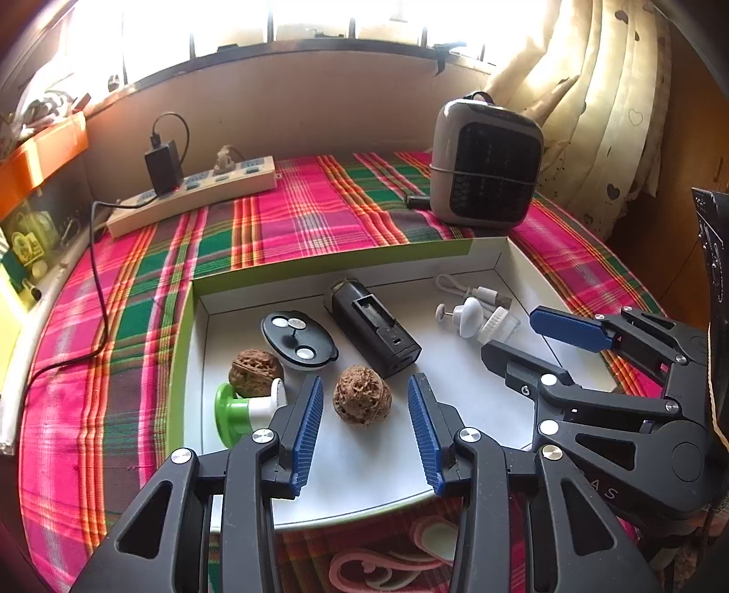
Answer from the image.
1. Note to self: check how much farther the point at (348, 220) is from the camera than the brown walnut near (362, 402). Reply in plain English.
Relative to the camera, the point at (348, 220) is deeper than the brown walnut near (362, 402) by 15.1cm.
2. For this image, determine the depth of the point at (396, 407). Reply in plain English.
The distance from the camera to the point at (396, 407) is 14.6cm.
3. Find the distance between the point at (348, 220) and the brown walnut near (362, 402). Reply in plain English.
The distance separating the point at (348, 220) and the brown walnut near (362, 402) is roughly 20.0cm.
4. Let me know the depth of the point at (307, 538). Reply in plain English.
Looking through the camera, the point at (307, 538) is about 9.8cm away.
